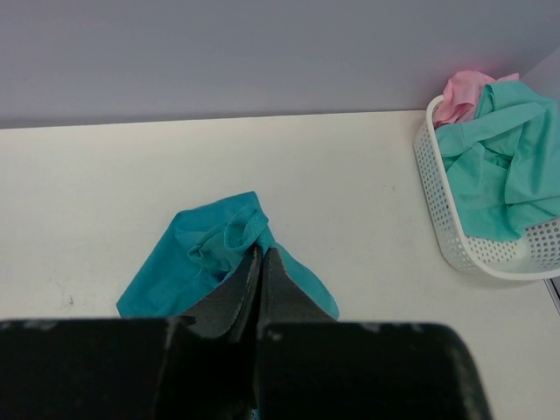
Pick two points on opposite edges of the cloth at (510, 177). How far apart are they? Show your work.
Physical size ≈ 27.5 cm
Edge pixels: (487, 85), (524, 229)
Apparent size = √((524 − 487)² + (229 − 85)²) = 149 px
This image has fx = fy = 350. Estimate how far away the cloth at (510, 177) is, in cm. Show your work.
Distance = focal length × physical size ÷ apparent size = 350 × 27.5 ÷ 149 = 64.6 cm
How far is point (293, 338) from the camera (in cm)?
3.2
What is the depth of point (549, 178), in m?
0.594
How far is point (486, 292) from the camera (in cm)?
61.6
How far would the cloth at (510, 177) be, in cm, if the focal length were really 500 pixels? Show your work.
Distance = focal length × physical size ÷ apparent size = 500 × 27.5 ÷ 149 = 92.3 cm
